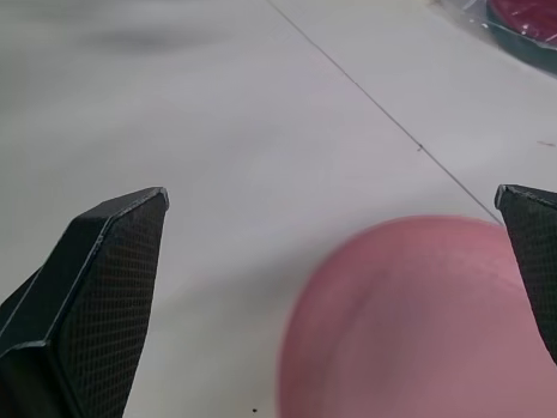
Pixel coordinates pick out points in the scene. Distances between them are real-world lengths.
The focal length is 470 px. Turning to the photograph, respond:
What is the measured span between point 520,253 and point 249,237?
0.170m

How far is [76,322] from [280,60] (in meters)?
0.338

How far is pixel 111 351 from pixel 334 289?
0.547 ft

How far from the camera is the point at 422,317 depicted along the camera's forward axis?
0.770ft

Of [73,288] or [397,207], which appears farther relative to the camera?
[397,207]

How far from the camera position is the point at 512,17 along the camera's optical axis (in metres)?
0.418

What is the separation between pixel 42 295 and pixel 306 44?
0.365m

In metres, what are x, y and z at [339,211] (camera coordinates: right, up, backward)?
(0.036, -0.001, -0.280)

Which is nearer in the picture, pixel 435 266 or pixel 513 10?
pixel 435 266

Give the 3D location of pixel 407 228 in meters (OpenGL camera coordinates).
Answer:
(0.068, -0.010, -0.253)

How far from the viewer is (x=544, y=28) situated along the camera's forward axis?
40.5 centimetres

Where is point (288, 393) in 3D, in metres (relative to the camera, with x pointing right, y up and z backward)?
(0.004, -0.073, -0.192)

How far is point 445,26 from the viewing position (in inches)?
17.41

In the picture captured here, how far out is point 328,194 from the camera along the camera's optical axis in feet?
0.947

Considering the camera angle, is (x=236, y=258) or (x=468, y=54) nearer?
(x=236, y=258)

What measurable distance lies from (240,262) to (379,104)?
181 mm

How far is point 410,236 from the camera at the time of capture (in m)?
0.253

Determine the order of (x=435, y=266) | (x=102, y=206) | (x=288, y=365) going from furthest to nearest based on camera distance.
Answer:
1. (x=435, y=266)
2. (x=288, y=365)
3. (x=102, y=206)

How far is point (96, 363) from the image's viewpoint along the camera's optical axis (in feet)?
0.224

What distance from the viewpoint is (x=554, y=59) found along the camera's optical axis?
40.5 cm

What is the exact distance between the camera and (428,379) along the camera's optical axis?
0.708 ft

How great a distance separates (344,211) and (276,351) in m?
0.100

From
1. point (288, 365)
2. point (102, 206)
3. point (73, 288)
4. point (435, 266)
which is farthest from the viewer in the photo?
point (435, 266)
